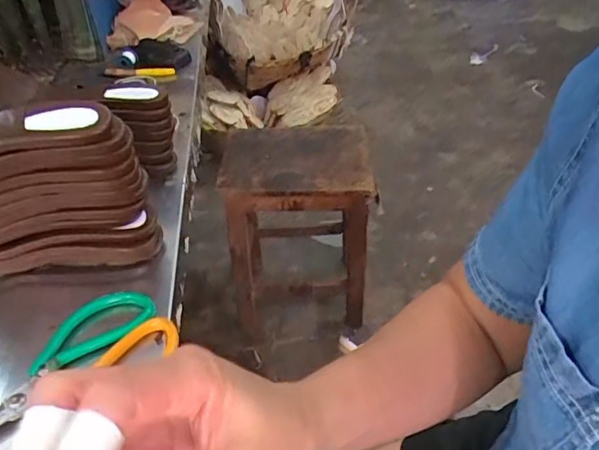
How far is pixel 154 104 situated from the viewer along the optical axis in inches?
21.17

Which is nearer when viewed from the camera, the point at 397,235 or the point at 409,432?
the point at 409,432

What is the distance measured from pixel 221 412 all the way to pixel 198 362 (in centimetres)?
2.1

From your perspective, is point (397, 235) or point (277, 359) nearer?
point (277, 359)

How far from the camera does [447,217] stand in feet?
5.318

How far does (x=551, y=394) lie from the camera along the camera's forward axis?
0.236 m

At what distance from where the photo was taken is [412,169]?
1765 mm

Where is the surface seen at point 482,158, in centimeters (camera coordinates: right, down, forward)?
(66.0, -23.8, 182.1)

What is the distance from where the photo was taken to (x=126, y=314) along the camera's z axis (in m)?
0.449

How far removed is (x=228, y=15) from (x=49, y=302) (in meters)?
1.345

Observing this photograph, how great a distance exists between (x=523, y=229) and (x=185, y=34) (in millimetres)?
711

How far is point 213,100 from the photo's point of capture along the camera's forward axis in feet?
5.322

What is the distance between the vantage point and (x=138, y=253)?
1.583ft

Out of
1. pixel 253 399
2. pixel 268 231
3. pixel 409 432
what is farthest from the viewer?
pixel 268 231

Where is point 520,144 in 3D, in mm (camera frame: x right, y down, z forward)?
(805, -293, 1841)

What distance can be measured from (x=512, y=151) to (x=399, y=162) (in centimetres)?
42.1

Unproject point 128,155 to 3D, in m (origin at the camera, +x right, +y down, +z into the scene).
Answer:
(-0.143, -0.058, 0.421)

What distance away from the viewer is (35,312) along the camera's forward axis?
505 mm

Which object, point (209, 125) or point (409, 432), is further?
point (209, 125)

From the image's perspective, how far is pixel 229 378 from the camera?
208mm

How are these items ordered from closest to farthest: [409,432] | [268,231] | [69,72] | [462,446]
[409,432] → [462,446] → [69,72] → [268,231]

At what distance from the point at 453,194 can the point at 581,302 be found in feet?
4.960

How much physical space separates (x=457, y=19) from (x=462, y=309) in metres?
2.527
